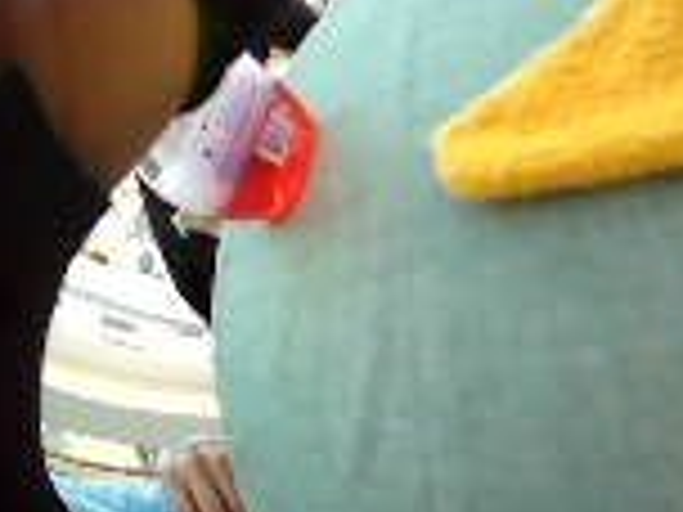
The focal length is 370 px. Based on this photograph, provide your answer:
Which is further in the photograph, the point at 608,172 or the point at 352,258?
the point at 352,258

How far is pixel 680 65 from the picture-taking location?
0.292 ft

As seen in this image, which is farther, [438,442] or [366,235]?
[366,235]

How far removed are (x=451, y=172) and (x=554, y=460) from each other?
13.2cm

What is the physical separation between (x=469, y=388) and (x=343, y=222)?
13.7cm

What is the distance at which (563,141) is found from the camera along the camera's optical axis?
0.406ft

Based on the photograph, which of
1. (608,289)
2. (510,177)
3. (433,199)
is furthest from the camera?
(433,199)

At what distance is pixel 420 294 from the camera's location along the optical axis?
180 mm

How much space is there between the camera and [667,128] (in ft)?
0.298

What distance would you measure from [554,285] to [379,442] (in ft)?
0.377

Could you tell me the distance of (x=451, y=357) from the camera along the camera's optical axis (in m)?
0.156

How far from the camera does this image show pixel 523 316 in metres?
0.135

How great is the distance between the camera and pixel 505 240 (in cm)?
15.1

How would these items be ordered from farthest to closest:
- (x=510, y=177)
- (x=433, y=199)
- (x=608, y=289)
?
(x=433, y=199) → (x=510, y=177) → (x=608, y=289)

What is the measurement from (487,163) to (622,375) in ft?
0.343

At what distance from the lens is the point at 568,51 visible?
13.4 cm

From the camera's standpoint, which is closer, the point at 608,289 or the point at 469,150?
the point at 608,289

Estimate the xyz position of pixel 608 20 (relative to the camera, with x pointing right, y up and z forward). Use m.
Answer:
(0.124, 0.116, 0.119)

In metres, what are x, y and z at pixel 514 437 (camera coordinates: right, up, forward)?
(0.058, -0.074, 0.123)

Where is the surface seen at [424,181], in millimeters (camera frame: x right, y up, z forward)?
(46, 41, 201)

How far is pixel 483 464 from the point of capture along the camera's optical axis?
13.0 centimetres

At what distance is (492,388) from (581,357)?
0.039m
